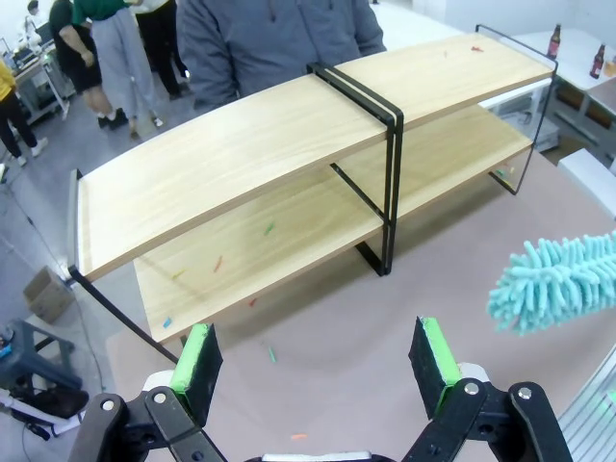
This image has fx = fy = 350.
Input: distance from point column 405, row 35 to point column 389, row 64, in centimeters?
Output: ~112.0 centimeters
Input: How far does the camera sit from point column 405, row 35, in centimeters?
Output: ~137.5 centimeters
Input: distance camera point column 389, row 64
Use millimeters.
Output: ~511 millimeters
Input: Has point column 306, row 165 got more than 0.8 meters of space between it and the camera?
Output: no
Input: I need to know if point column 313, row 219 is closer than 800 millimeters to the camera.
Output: yes
